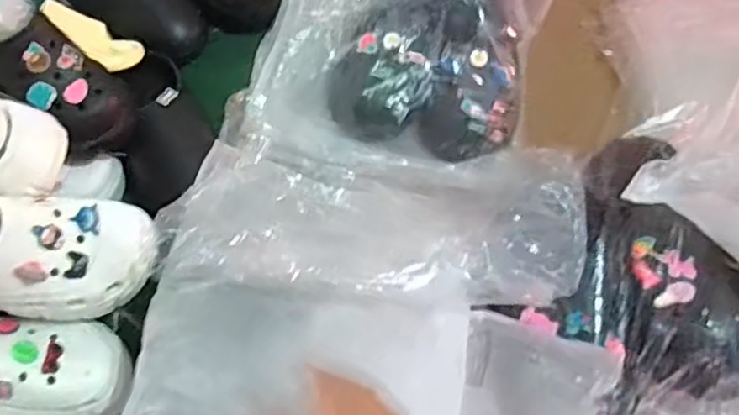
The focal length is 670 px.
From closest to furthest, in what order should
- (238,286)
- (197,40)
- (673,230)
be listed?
1. (238,286)
2. (673,230)
3. (197,40)

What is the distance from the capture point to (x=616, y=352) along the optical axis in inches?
25.62

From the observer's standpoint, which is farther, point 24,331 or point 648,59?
point 648,59

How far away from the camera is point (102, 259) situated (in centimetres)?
56.8

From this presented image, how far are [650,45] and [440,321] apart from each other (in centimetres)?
51.1

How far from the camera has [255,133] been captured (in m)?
0.72

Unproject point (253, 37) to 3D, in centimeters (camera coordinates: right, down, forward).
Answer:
(-15.9, -23.1, 88.6)

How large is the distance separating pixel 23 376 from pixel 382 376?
1.069 feet

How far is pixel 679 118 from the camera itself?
2.609 feet

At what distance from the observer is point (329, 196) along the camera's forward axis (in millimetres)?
688

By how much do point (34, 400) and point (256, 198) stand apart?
278mm

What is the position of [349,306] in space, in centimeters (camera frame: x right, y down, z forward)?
(-2.3, 9.3, 64.5)

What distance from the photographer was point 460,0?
81.0 cm

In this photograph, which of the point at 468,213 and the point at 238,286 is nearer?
the point at 238,286

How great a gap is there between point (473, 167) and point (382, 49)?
186 millimetres

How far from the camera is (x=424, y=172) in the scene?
733 millimetres

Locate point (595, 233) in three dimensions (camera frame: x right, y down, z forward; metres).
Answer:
(0.203, 0.023, 0.681)

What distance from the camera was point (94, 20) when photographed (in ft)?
2.54

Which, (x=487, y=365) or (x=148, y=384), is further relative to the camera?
(x=487, y=365)

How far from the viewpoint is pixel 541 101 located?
0.96 metres

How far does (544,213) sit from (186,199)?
0.34 metres

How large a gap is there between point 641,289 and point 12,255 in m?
0.56

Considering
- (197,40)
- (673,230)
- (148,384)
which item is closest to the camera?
(148,384)
